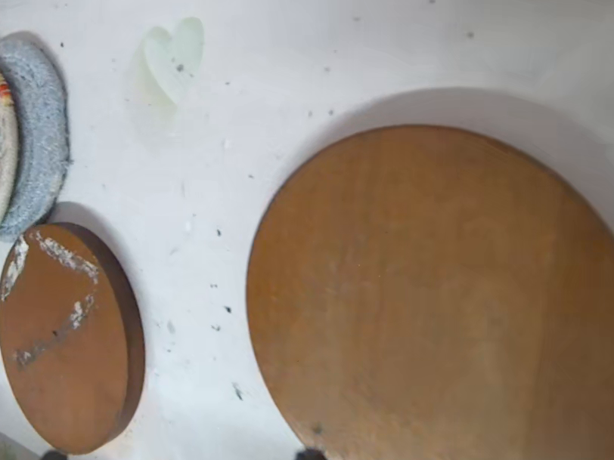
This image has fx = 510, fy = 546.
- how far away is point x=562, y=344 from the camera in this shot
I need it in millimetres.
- 147 mm.
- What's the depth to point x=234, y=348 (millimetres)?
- 205 mm.
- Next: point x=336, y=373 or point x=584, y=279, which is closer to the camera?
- Point x=584, y=279.
